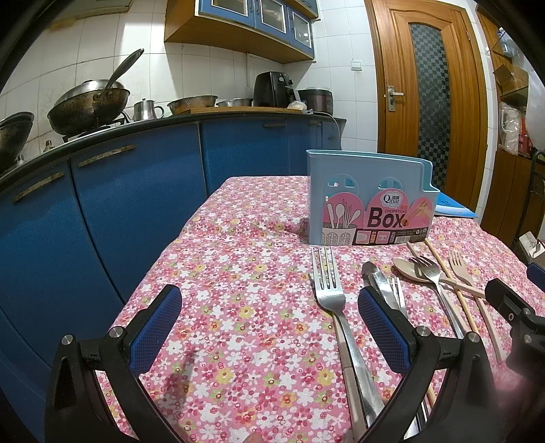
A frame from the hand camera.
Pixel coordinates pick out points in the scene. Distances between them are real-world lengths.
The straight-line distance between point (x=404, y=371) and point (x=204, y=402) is 117 mm.
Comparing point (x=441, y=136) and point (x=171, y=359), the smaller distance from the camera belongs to point (x=171, y=359).
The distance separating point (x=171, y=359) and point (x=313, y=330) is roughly 113 mm.
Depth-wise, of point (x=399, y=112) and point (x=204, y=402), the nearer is point (x=204, y=402).
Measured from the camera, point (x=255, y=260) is 233 mm away.
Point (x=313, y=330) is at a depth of 147 mm.
